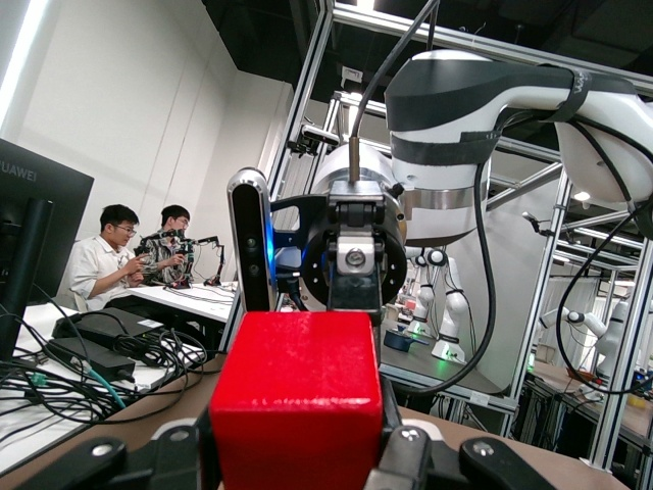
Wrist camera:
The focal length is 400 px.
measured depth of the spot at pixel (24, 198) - 777 mm
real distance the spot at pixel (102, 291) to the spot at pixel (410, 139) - 2479 mm
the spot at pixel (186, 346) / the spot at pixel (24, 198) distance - 571 mm
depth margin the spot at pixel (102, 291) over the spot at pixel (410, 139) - 1991 mm
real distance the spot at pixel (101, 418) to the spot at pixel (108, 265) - 2035 mm
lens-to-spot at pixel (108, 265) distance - 2444 mm
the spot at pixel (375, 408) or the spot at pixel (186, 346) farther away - the spot at pixel (186, 346)
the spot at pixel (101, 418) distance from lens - 673 mm
